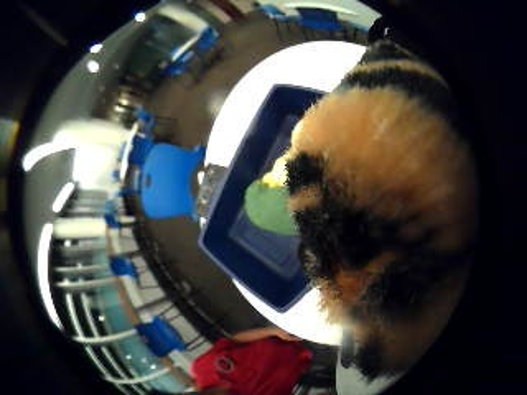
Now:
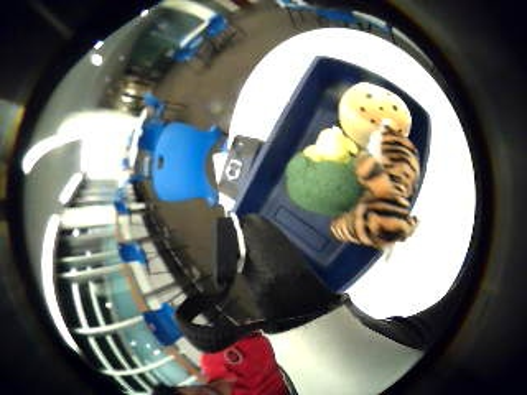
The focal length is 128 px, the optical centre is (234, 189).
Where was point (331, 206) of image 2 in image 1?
[283, 226]
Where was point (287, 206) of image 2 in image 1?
[251, 226]
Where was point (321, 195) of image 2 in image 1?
[273, 216]
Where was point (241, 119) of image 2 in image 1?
[215, 145]
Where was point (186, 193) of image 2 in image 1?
[172, 209]
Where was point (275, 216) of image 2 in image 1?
[242, 235]
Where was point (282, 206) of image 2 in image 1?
[247, 226]
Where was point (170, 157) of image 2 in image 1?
[157, 175]
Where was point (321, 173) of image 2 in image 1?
[272, 198]
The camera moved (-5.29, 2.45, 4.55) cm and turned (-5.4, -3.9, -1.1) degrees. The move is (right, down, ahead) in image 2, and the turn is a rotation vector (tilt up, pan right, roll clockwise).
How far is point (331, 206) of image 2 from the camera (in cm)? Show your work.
Match in image 1: (283, 226)
Lens distortion: too large to triangulate
Depth ≈ 16.4 cm
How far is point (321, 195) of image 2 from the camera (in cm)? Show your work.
Match in image 1: (273, 216)
Lens distortion: too large to triangulate
Depth ≈ 16.5 cm
